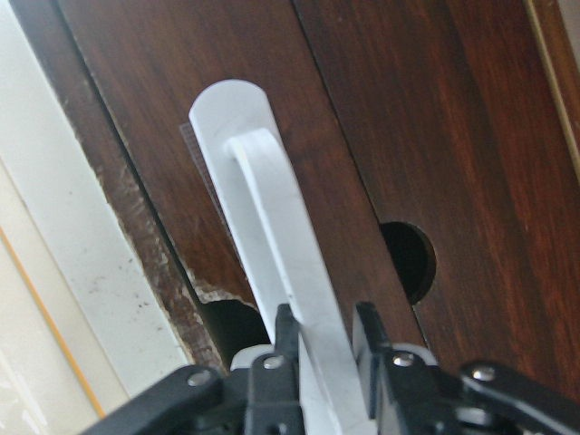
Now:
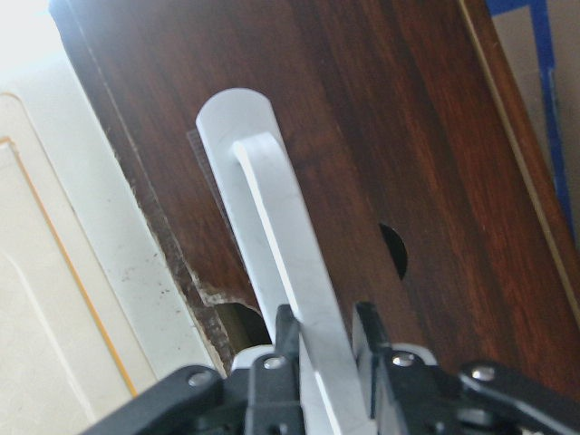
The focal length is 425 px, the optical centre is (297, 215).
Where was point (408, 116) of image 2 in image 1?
[443, 91]
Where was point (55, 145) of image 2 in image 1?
out of view
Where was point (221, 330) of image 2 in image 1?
[213, 352]
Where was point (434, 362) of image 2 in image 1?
on the gripper
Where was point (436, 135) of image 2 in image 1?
[476, 115]
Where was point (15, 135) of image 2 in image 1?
out of view
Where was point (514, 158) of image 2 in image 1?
[566, 144]
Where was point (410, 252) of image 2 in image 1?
[440, 256]
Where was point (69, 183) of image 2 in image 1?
[18, 171]
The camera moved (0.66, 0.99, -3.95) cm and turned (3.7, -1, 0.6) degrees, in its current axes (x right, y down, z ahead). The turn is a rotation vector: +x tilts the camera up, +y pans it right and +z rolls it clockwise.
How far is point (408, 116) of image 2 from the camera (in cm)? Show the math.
In image 1: (443, 91)
Lens distortion: small
With the camera's turn undone = (443, 91) rotated by (-3.7, 1, -0.6) degrees = (448, 118)
Shift in x = 448 - 408 = 40 px
Pixels from centre = 448 - 297 = 151 px
Depth = (focal length * move right - pixels from centre * move ahead) / shift = (425 * 0.66 - 151 * (-3.95)) / 40 = (280.5 - (-596.45)) / 40 = 876.95 / 40 = 21.9 cm
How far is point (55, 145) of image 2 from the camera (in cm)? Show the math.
In image 1: out of view, so can't triangulate
Estimated depth: about 19.3 cm
